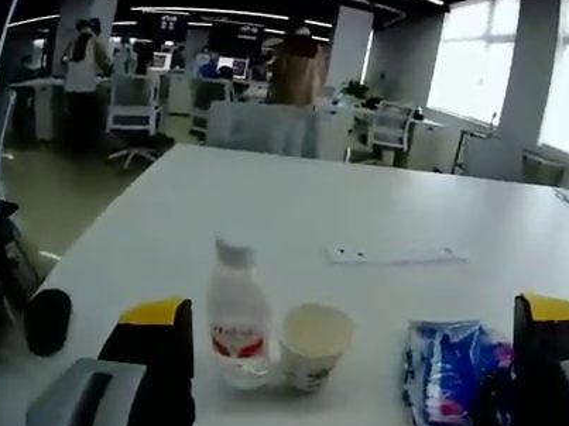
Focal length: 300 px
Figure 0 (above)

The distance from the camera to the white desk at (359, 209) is 69.7cm.
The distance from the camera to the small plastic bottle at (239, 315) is 21.9cm.
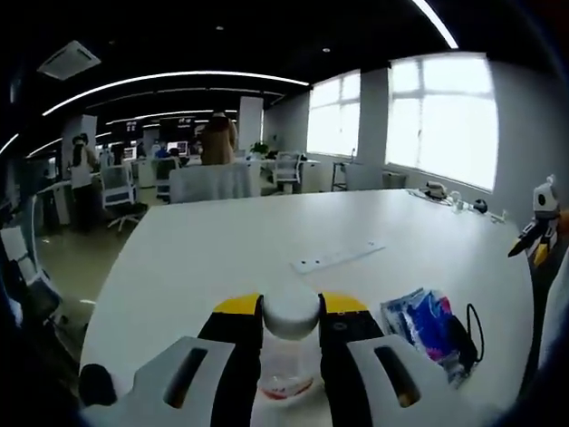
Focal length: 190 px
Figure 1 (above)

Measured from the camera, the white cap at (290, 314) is 9.2cm away.
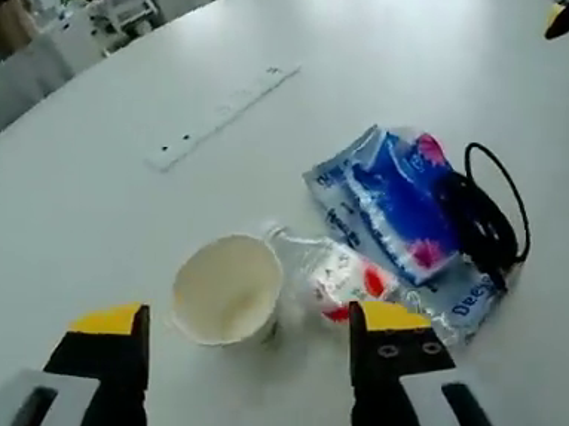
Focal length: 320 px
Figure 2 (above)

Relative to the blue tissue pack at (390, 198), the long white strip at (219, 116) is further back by 14.9cm.
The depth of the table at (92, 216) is 33.7cm.
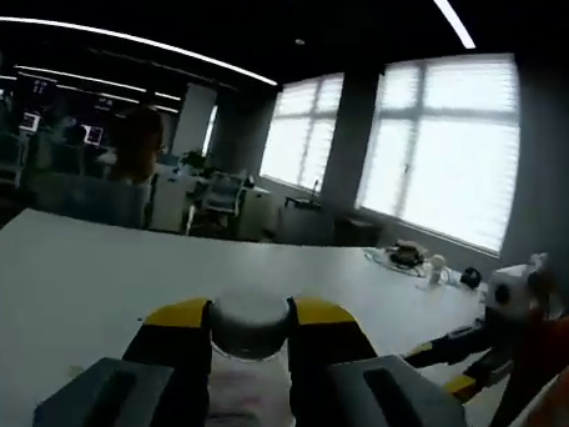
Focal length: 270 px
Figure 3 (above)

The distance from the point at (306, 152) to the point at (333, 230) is 231.8cm.
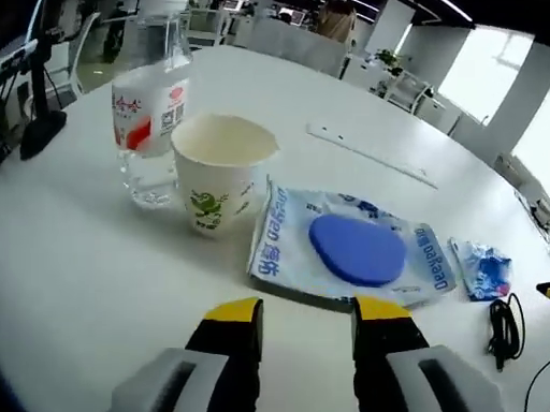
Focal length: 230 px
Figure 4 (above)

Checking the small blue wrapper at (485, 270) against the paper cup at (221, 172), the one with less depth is the paper cup.
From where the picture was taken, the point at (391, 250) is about 20.8cm away.
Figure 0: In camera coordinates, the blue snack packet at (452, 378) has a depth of 25.6cm.
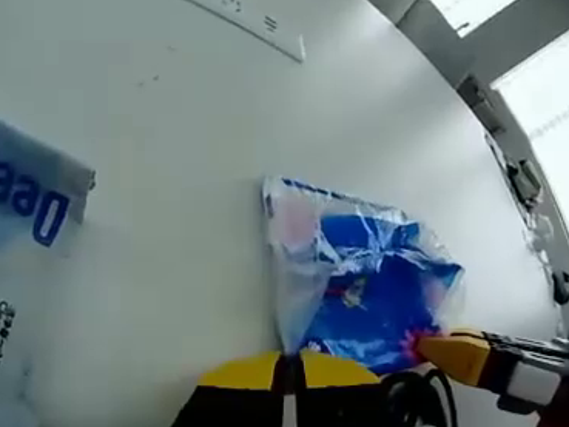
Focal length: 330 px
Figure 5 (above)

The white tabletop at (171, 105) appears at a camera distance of 15.2cm.
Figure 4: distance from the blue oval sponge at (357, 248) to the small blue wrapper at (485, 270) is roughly 23.6cm
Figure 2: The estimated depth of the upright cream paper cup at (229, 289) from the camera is 20.8cm.
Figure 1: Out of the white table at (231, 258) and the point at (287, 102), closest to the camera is the white table at (231, 258).
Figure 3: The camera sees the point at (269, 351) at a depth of 9.9cm.
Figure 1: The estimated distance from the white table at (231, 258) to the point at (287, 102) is 573.7cm.
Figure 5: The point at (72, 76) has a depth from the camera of 11.9cm.
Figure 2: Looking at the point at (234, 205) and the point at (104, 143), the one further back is the point at (104, 143).
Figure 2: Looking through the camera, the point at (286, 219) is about 30.3cm away.
